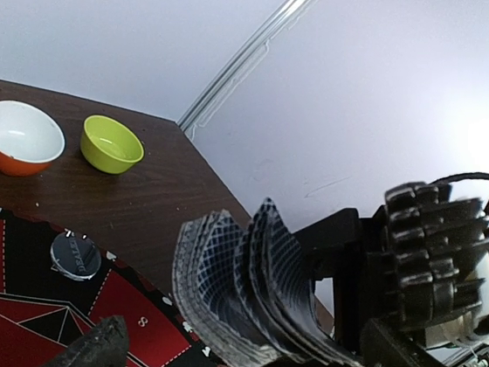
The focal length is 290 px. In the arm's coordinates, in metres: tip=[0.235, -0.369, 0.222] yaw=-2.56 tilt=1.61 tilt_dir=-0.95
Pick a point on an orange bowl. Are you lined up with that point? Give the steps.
Orange bowl: at (23, 139)
Where the gripper would land if lowered straight down: (245, 337)
Offset right in the image: about -0.244 m
Offset up in the image: about 0.246 m
Image right, in the arm's axes = (cos(yaw), sin(yaw)) = (cos(-2.56), sin(-2.56)) = (-0.836, -0.549)
Image up, in the arm's axes = (-sin(yaw), cos(yaw)) = (0.549, -0.836)
Move = offset right * image right + offset up * image up = -0.244 * (-0.836, -0.549) + 0.246 * (0.549, -0.836) = (0.339, -0.072) m
New position = tip + move = (0.235, -0.369) + (0.339, -0.072) = (0.574, -0.441) m
Length of the move = sqrt(0.339^2 + (-0.072)^2) = 0.347 m
Lined up (within 0.02 m)? 0.347 >= 0.02, so no
